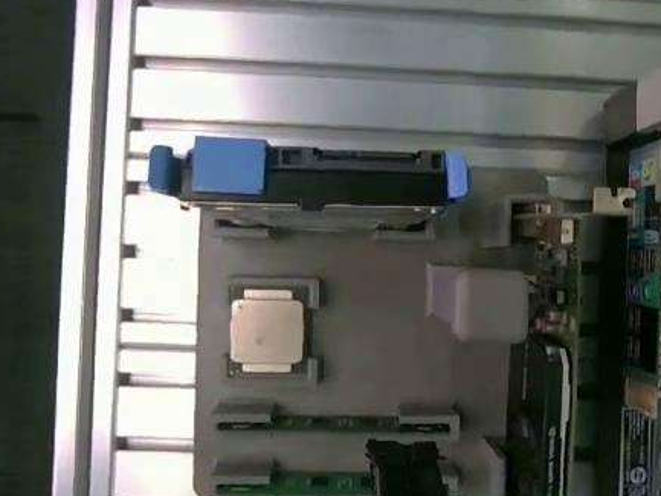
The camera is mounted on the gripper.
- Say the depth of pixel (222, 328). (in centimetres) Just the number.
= 37.5
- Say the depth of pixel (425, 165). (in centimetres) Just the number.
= 22.5
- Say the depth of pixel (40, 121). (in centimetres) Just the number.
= 124.9
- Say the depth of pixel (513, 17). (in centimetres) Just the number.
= 38.1
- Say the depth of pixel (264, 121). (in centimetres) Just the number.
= 38.3
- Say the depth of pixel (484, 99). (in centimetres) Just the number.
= 38.0
